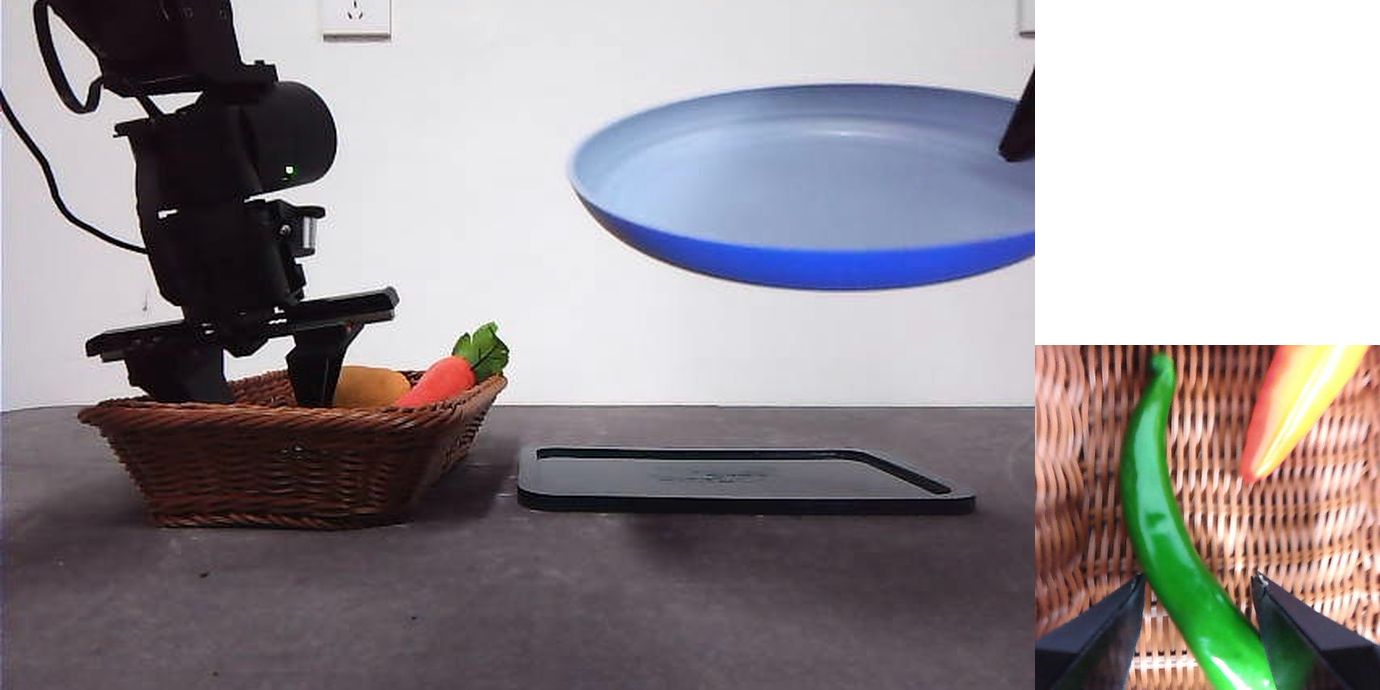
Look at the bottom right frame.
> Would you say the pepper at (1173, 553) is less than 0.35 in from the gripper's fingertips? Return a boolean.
false
